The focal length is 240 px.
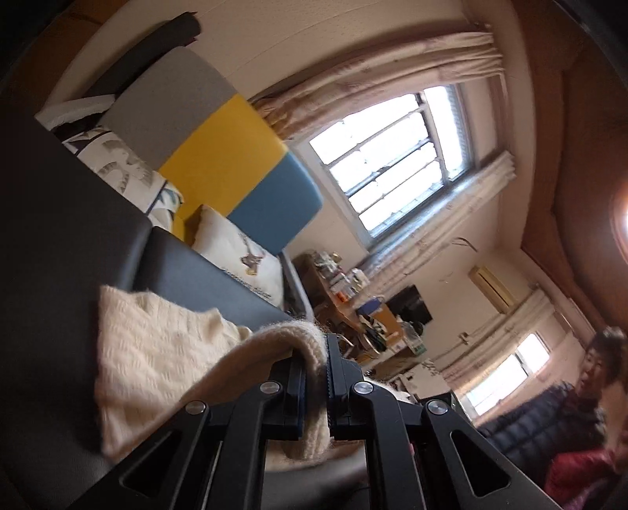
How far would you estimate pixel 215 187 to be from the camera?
36.95 inches

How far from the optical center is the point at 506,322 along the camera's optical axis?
8.099 feet

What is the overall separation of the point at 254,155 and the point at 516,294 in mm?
3597

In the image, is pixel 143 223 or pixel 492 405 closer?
pixel 143 223

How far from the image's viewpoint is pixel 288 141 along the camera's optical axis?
1.143 meters

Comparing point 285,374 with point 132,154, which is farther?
point 132,154

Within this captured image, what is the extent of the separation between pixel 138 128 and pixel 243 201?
60.0 cm

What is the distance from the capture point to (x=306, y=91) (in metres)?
0.931

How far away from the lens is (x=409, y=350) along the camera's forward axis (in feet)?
9.405

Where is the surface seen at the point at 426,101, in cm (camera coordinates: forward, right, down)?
(125.6, 81.4, -124.2)

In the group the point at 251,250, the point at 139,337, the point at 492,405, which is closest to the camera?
the point at 139,337

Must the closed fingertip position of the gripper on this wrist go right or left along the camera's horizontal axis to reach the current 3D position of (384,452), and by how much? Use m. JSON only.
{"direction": "right", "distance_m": 0.019}

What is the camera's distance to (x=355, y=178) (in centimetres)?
162.8

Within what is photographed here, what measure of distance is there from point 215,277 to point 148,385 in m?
0.397

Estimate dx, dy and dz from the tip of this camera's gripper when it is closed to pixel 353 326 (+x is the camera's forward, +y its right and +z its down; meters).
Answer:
(1.522, 0.287, 0.320)

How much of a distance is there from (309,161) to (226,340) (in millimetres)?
1275

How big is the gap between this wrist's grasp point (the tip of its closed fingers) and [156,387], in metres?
0.197

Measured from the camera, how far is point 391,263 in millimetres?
1906

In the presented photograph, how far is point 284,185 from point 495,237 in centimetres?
320.1

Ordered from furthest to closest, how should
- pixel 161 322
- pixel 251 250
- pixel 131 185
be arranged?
1. pixel 251 250
2. pixel 131 185
3. pixel 161 322

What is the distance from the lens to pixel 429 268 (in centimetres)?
248.1

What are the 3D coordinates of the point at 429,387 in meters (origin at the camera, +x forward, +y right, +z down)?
(2.589, 1.489, 1.419)

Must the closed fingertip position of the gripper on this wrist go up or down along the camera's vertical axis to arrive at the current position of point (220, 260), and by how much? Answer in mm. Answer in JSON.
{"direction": "up", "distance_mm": 92}

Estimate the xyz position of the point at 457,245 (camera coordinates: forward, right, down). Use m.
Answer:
(2.430, 1.676, -0.351)

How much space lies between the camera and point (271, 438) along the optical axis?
0.217ft

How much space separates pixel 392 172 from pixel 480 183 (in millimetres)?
884

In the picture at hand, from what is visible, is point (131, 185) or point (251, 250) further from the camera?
point (251, 250)
